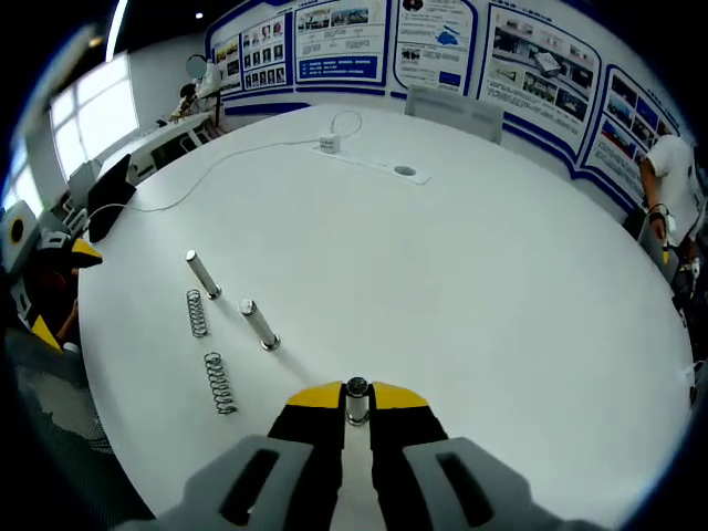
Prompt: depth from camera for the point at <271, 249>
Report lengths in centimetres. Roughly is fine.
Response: 25

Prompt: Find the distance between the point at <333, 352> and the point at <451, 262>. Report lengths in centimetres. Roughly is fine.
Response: 16

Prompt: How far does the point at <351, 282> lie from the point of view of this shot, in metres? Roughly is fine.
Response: 0.23

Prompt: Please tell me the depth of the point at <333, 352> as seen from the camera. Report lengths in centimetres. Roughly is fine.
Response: 18

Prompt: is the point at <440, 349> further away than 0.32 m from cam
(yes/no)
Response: No

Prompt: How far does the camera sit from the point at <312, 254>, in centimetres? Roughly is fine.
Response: 25

